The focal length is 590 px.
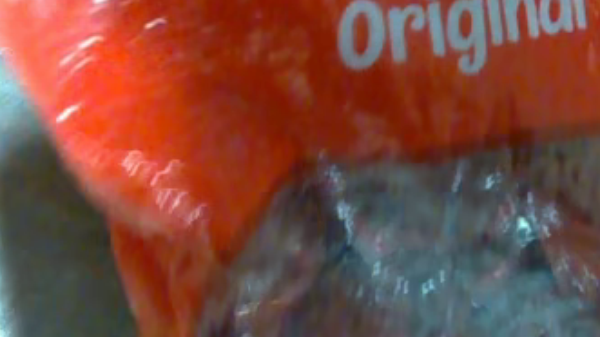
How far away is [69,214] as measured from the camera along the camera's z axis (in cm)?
9.3

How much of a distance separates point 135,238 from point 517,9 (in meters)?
0.049

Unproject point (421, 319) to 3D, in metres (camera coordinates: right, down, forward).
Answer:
(0.016, 0.020, 0.074)

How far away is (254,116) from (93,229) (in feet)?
0.141

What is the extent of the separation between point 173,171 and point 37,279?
0.141 feet

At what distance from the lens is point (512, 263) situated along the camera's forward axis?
7.3 centimetres

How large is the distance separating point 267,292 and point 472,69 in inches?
1.35

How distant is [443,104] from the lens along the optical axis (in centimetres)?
6.4

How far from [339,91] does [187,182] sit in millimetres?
19

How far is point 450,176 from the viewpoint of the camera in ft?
0.222

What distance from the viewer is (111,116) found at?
0.206 feet

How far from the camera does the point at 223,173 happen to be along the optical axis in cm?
6.4

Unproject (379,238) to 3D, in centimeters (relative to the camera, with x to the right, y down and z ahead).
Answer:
(1.0, 0.8, 6.9)

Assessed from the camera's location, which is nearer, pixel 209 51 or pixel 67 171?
pixel 209 51

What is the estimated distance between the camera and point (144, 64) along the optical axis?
0.061 m

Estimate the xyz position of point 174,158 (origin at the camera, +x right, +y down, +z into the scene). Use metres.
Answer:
(-0.013, -0.001, 0.064)

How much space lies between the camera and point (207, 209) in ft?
0.213

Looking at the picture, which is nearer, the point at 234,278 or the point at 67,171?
the point at 234,278

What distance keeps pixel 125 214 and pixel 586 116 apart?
0.054 meters

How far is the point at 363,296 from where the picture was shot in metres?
0.071
